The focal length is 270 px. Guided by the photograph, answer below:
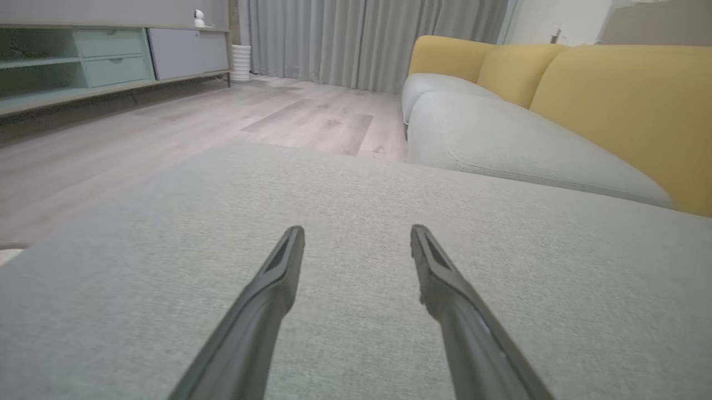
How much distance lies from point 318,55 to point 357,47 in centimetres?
49.3

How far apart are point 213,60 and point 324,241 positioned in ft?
9.029

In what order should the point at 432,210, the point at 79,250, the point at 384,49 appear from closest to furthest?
the point at 79,250
the point at 432,210
the point at 384,49

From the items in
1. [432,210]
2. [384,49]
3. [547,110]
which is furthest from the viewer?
[384,49]

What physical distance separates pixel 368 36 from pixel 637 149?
10.312ft

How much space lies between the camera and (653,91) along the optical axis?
72.7cm

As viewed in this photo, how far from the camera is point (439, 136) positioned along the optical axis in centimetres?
81.5

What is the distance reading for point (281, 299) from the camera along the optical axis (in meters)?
0.084

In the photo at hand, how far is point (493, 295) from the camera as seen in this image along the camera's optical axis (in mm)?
213

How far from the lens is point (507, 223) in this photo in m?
0.300

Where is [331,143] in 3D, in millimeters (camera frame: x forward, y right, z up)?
(1590, -143, 410)

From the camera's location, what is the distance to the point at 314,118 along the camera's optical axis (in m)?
2.024

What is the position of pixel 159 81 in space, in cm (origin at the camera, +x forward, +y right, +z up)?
(180.0, -133.8, 90.2)

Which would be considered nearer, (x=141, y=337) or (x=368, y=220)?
(x=141, y=337)

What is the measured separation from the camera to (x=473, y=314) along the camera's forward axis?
0.232 ft

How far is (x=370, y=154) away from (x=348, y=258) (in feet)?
4.350

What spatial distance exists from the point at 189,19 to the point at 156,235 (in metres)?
2.914

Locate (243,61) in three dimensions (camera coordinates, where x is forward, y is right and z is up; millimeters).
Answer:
(2808, -1177, 1591)

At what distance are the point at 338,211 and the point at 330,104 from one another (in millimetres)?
2435

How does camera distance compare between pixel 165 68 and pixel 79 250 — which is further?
pixel 165 68

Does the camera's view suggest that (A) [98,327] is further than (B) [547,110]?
No

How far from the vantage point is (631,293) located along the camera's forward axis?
0.214m

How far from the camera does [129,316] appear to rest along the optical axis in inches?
6.98
